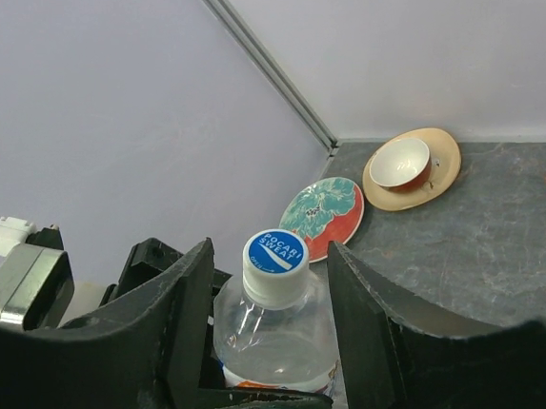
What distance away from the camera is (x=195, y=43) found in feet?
2.450

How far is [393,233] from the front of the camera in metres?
0.699

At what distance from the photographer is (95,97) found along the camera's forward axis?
0.644 m

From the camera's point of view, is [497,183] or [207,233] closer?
[497,183]

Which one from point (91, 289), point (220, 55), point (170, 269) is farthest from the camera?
point (220, 55)

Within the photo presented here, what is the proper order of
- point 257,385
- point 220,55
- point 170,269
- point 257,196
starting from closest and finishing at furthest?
point 170,269, point 257,385, point 220,55, point 257,196

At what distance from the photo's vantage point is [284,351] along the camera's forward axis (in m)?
0.183

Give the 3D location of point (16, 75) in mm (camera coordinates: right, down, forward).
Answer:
(-397, -200, 569)

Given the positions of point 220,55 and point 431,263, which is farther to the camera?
point 220,55

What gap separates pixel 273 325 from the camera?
0.584ft

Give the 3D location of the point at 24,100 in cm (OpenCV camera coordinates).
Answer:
(-39.1, -16.4, 57.9)

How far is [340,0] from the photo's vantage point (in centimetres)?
62.5

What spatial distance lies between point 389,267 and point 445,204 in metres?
0.153

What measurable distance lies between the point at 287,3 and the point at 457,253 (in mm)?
540

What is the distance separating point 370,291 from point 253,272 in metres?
0.075

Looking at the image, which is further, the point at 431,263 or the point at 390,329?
the point at 431,263

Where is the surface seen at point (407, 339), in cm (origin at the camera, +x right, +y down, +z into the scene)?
(2.3, 2.3, 6.2)

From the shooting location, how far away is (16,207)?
59.0 cm

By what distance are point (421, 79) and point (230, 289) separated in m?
0.626

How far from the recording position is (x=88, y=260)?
0.668 m

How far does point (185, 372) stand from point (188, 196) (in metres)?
0.696

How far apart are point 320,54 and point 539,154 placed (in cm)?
44.0

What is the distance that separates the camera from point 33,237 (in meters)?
0.196
